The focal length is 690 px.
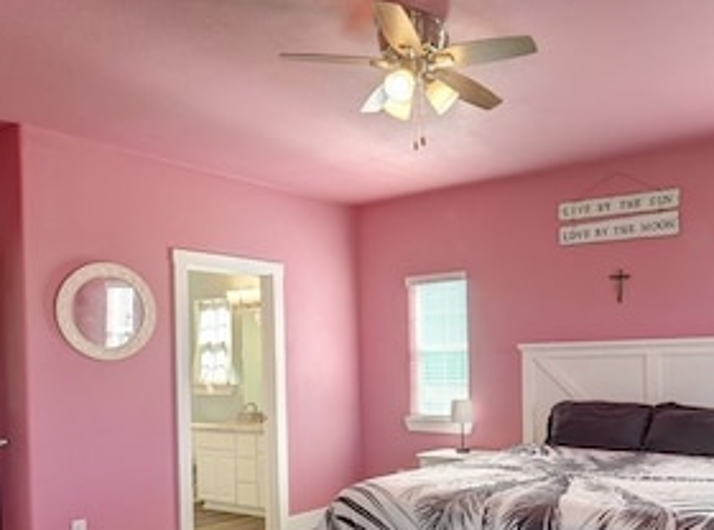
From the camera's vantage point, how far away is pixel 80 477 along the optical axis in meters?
4.41

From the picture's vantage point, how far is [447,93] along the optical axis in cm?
284

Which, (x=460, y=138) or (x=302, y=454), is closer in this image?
(x=460, y=138)

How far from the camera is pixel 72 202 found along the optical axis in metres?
4.66

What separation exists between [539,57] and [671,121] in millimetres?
1143

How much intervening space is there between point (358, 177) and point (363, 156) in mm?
529

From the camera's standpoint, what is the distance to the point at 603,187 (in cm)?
462

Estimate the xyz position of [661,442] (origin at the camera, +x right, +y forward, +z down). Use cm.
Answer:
(175, 362, 101)

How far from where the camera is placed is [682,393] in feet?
13.0

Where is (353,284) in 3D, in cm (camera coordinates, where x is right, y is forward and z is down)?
(2, 620, 20)

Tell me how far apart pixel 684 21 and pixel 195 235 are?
3506mm

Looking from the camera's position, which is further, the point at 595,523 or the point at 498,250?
the point at 498,250

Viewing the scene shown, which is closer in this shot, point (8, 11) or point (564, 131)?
point (8, 11)

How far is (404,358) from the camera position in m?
5.81

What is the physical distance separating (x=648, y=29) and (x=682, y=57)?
0.34 m

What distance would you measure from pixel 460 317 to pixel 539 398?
103cm

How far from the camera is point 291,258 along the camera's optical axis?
5752 mm

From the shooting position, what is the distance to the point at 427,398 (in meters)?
5.67

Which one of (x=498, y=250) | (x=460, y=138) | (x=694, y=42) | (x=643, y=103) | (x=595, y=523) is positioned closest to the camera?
(x=595, y=523)

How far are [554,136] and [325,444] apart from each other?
313cm

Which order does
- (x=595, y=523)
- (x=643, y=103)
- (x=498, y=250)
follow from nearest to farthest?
(x=595, y=523), (x=643, y=103), (x=498, y=250)

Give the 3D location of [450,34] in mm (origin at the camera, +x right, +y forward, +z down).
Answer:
(409, 2953, -908)

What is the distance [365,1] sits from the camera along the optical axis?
279 centimetres
